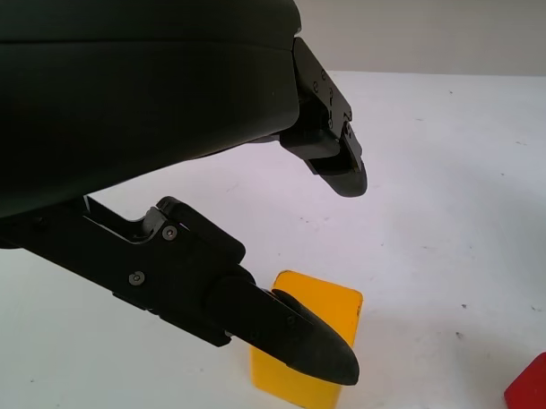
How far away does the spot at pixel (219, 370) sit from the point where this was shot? 20.0 cm.
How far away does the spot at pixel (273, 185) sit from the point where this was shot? 33.3 cm.
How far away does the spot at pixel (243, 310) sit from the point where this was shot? 9.2 cm.
